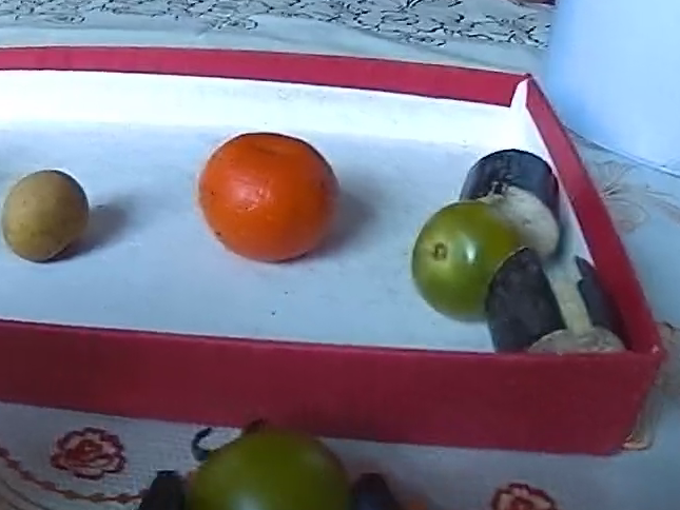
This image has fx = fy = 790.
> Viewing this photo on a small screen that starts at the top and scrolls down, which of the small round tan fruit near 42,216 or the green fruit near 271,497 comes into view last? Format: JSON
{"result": "the green fruit"}
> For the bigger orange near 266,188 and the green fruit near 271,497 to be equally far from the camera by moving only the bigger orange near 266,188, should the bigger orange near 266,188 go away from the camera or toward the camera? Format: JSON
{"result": "toward the camera"}
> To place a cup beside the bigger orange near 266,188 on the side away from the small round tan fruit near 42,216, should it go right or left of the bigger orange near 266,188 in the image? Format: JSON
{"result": "right"}
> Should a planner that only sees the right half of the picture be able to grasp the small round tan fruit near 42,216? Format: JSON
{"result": "no"}
